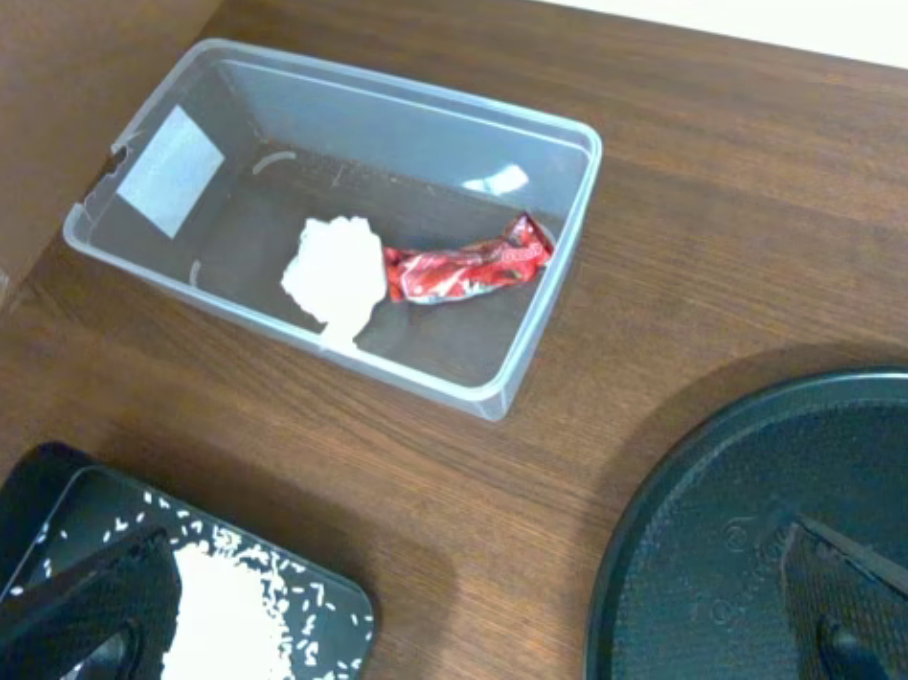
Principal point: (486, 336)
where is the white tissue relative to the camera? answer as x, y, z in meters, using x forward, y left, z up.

(0.444, 0.106, 0.038)

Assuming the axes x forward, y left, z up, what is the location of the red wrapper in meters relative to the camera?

(0.432, 0.026, 0.043)

